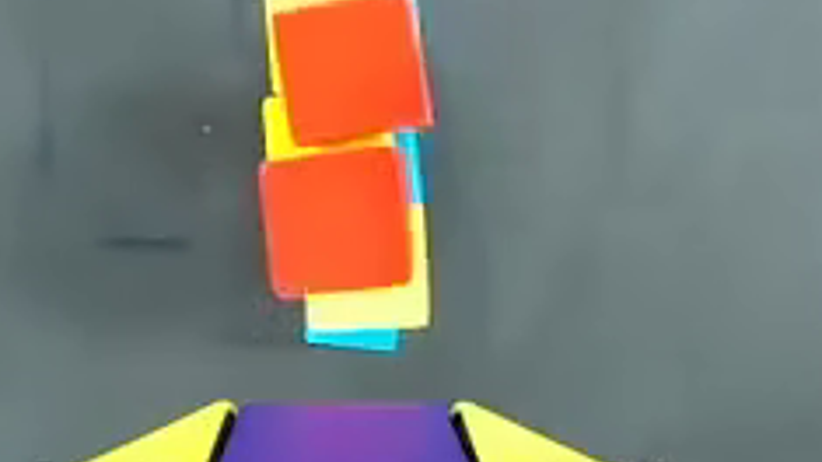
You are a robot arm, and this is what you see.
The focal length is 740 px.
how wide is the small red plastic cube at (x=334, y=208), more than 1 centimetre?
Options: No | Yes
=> Yes
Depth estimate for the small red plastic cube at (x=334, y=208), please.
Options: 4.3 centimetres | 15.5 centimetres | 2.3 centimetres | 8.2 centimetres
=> 15.5 centimetres
